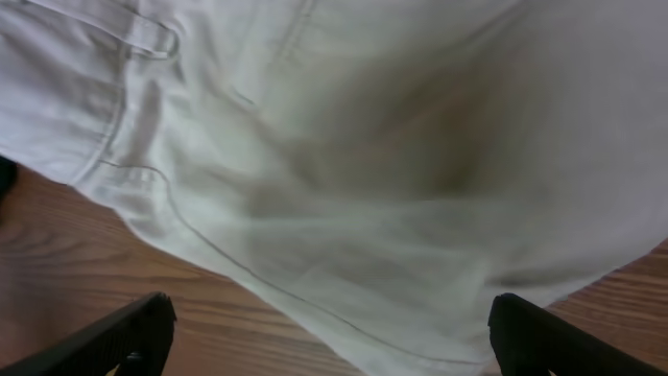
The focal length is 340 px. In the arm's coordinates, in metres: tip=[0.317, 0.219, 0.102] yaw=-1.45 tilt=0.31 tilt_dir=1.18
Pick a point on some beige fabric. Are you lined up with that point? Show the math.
Beige fabric: at (390, 156)
Spot straight below the gripper: (382, 197)
Offset right in the image ~ 0.004 m
Offset up in the image ~ 0.025 m
Image right, in the arm's axes = (cos(yaw), sin(yaw)) = (cos(-1.45), sin(-1.45)) = (0.121, -0.993)
Image up, in the arm's axes = (-sin(yaw), cos(yaw)) = (0.993, 0.121)
Move = offset right * image right + offset up * image up = 0.004 * (0.121, -0.993) + 0.025 * (0.993, 0.121) = (0.025, -0.001) m
Goal = tip + move = (0.317, 0.219) + (0.025, -0.001) = (0.342, 0.218) m
Length of the move = sqrt(0.025**2 + (-0.001)**2) = 0.025 m
Lined up (within 0.02 m)? 0.025 >= 0.02, so no
